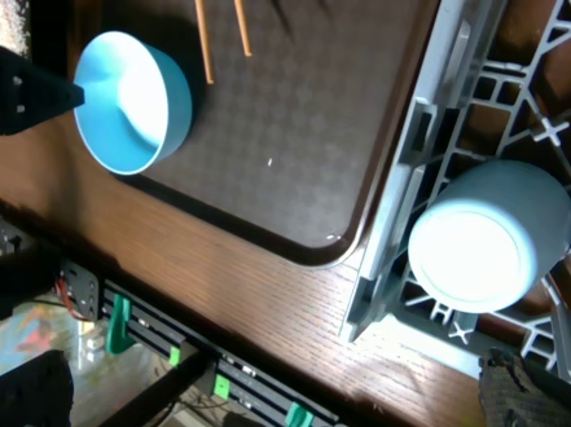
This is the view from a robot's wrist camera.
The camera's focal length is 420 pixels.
Q: If someone accidentally deleted half the image and the small light-blue cup at (134, 115) vanished, which half went, right or left?
A: Left
Q: Which gripper side, right or left, should face the small light-blue cup at (134, 115) for a sideways push, as the camera sees it?
A: Left
